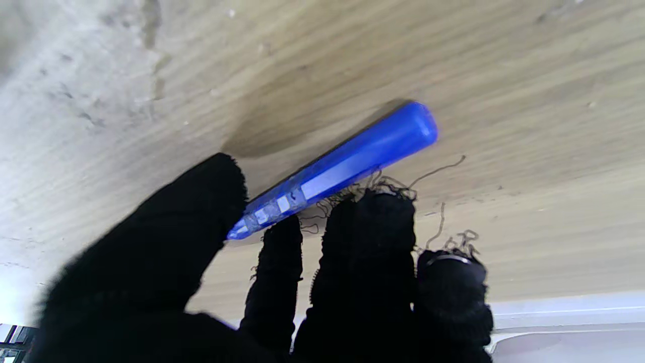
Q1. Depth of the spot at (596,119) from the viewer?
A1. 88 millimeters

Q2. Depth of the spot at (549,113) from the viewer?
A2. 86 millimeters

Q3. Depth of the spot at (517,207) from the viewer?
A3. 139 millimeters

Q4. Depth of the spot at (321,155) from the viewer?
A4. 105 millimeters

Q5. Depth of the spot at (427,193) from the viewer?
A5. 128 millimeters

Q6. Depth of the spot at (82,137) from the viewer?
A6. 100 millimeters

